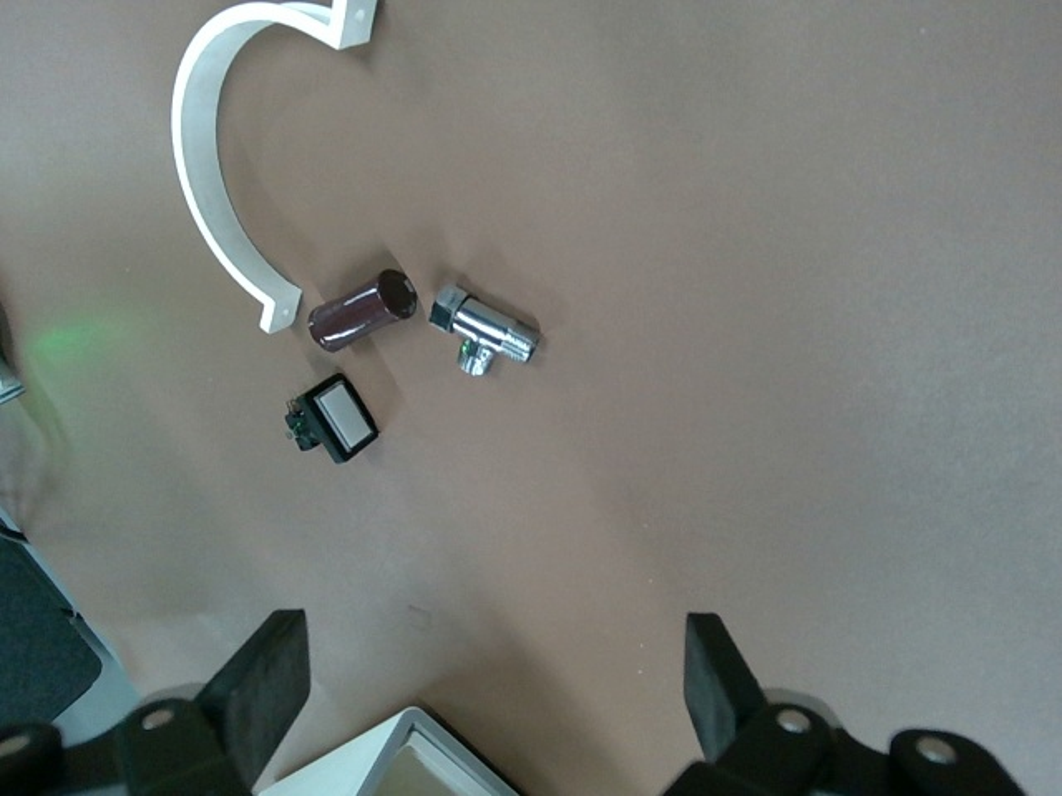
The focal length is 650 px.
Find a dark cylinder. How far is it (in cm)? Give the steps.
Pixel: (360, 312)
Edge pixels: (313, 336), (412, 286)
Size in pixels = √((412 - 313)² + (336 - 286)²) = 111 px
True size ≈ 6.6 cm
Distance = focal length · true size / size in pixels = 650 · 6.6 / 111 = 38.6 cm
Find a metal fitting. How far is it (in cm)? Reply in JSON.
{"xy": [487, 329], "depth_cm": 34.2}
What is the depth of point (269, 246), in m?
0.39
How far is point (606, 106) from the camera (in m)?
0.29
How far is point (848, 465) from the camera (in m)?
0.32
